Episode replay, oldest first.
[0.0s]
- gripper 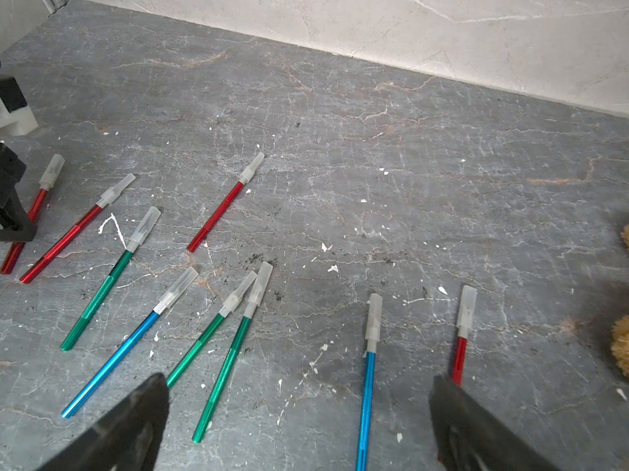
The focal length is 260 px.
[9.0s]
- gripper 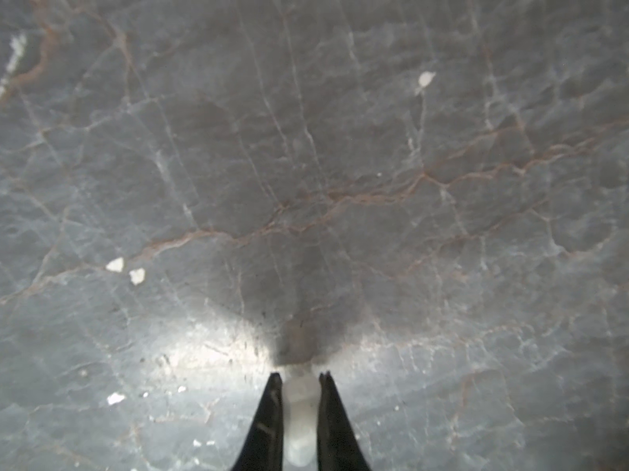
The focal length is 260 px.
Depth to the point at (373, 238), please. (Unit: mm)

Roughly 92 millimeters from the viewpoint.

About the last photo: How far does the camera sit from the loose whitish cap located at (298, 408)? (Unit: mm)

The camera is 84 millimeters from the loose whitish cap located at (298, 408).

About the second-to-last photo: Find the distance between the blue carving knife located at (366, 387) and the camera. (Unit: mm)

Estimated at 226 millimeters.

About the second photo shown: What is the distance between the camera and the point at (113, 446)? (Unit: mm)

Somewhere near 107 millimeters.

